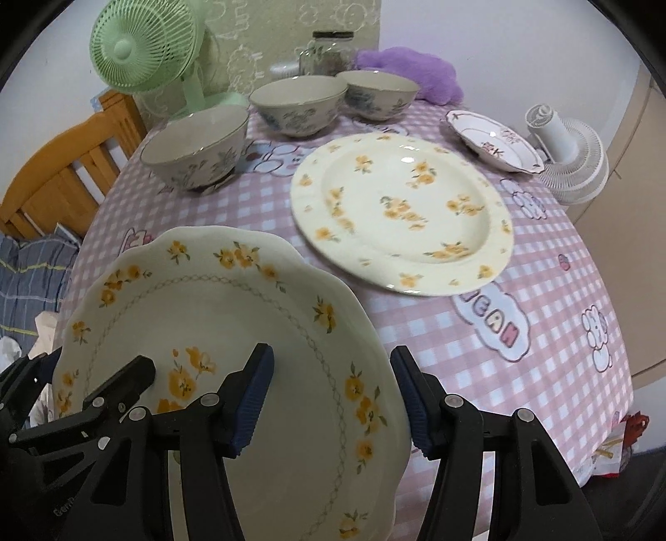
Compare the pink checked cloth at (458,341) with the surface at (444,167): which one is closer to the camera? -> The pink checked cloth at (458,341)
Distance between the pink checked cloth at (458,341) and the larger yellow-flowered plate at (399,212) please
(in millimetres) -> 126 millimetres
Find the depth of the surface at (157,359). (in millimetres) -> 122 millimetres
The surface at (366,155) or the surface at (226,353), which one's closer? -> The surface at (226,353)
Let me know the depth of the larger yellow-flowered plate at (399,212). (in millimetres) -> 226 millimetres
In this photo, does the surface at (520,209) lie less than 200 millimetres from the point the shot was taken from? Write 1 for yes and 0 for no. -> 0
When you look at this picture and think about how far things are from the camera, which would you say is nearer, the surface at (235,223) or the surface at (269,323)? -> The surface at (269,323)
